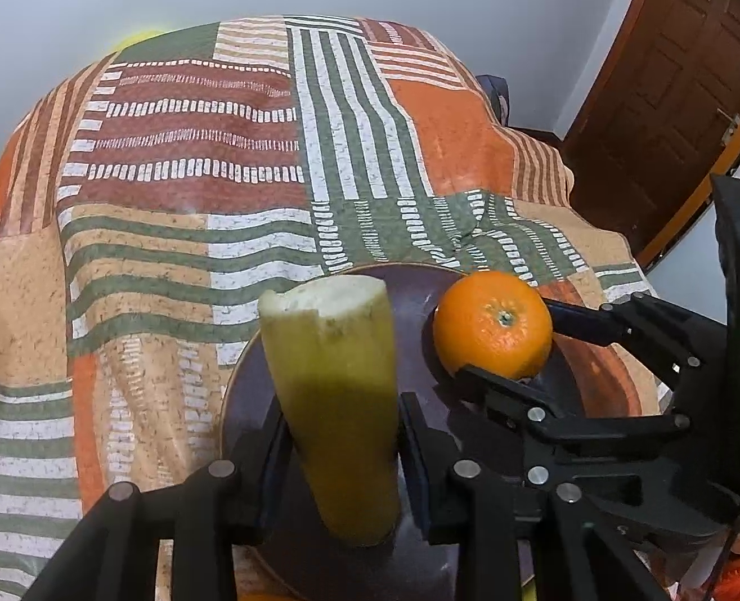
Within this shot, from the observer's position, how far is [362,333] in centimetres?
7.9

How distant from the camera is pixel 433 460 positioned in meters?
0.081

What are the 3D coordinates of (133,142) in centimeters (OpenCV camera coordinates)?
(-17.8, -12.4, 19.9)

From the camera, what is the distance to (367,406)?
0.086 m

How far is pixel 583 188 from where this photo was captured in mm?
1729

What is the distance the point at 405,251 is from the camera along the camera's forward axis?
253 millimetres

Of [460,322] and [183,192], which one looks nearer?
[460,322]

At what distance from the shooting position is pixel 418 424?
0.097 metres

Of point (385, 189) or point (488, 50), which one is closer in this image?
point (385, 189)

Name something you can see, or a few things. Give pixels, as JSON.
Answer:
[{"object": "door", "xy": [685, 93]}]

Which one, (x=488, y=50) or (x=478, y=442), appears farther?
(x=488, y=50)

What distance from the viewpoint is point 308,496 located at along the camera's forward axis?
0.134 m

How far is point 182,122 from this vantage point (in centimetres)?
22.0

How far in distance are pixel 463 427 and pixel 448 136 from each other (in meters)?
0.264

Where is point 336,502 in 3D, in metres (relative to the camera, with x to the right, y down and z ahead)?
(-0.010, 0.068, 0.101)

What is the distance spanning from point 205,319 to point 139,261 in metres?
0.053

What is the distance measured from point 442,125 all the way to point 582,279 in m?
0.196

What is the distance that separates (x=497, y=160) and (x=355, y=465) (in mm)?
317
